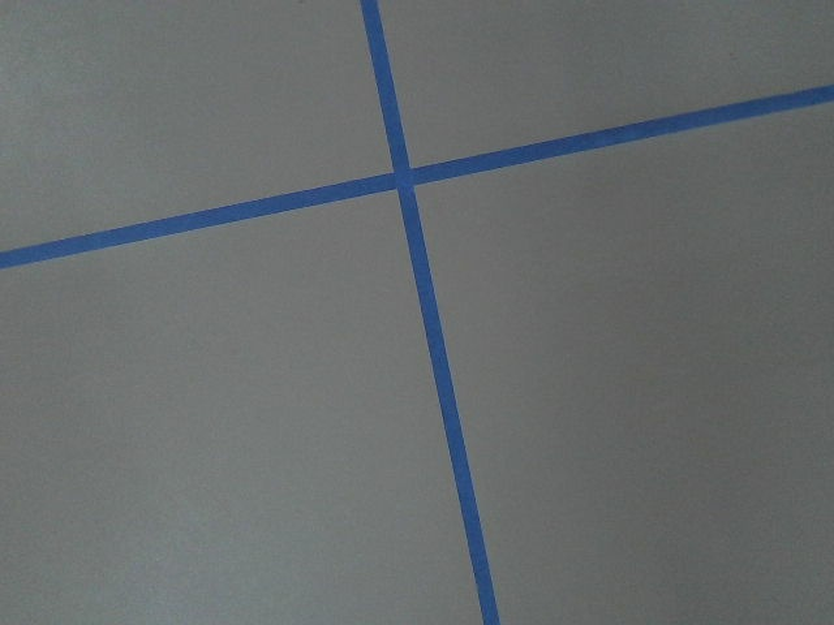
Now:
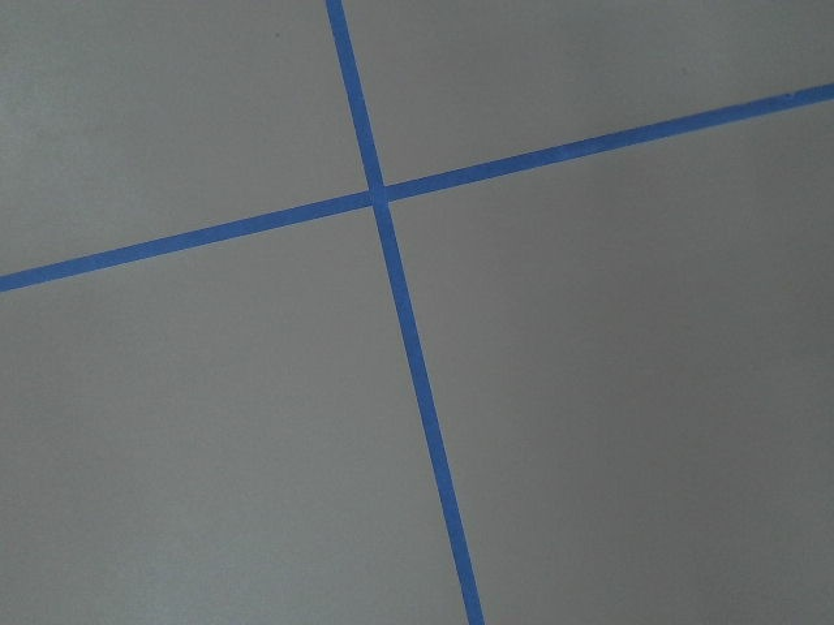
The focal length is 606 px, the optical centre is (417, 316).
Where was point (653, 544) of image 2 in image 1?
[677, 550]
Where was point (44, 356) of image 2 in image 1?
[46, 337]
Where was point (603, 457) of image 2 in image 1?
[630, 459]
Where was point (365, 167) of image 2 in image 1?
[390, 147]
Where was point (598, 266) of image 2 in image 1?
[633, 260]
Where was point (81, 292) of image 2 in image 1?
[85, 271]
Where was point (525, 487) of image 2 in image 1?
[548, 488]
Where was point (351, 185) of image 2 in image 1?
[374, 166]
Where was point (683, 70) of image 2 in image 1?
[730, 55]
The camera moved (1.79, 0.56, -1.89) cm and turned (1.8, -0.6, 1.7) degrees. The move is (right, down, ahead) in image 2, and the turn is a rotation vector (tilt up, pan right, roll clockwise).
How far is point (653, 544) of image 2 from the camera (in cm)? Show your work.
Match in image 1: (677, 550)
Lens distortion: small
With the camera's turn undone = (677, 550) rotated by (-1.8, 0.6, -1.7) degrees = (695, 565)
Parallax in x = 695 - 653 = 42 px
Pixels from centre = 695 - 417 = 278 px
Depth = (focal length · move right - pixels from centre · move ahead) / parallax = (606 · 1.79 - 278 · (-1.89)) / 42 = (1084.74 - (-525.42)) / 42 = 1610.16 / 42 = 38.3 cm
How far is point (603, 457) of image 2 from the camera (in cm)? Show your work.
Match in image 1: (630, 459)
Lens distortion: small
With the camera's turn undone = (630, 459) rotated by (-1.8, 0.6, -1.7) degrees = (643, 473)
Parallax in x = 643 - 603 = 40 px
Pixels from centre = 643 - 417 = 226 px
Depth = (focal length · move right - pixels from centre · move ahead) / parallax = (606 · 1.79 - 226 · (-1.89)) / 40 = (1084.74 - (-427.14)) / 40 = 1511.88 / 40 = 37.8 cm
